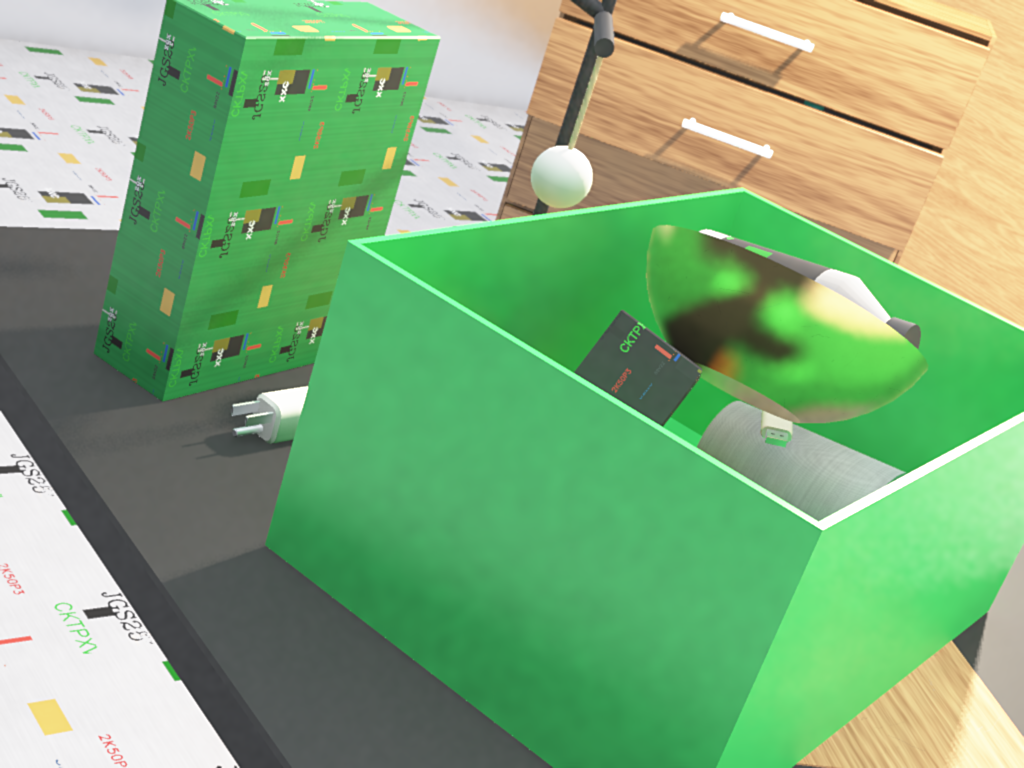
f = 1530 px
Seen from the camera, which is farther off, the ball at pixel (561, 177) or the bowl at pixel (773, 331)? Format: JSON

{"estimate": "ball"}

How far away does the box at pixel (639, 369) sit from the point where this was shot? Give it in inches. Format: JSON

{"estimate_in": 27}

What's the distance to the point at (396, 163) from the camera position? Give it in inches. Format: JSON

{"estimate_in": 37}

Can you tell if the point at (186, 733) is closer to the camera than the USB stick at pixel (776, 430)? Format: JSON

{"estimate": false}

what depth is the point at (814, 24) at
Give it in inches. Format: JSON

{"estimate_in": 84}

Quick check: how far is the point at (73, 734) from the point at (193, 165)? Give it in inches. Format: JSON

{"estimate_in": 35}

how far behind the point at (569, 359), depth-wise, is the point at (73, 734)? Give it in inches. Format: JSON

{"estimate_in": 24}

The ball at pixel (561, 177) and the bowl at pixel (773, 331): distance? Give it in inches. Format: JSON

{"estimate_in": 10}

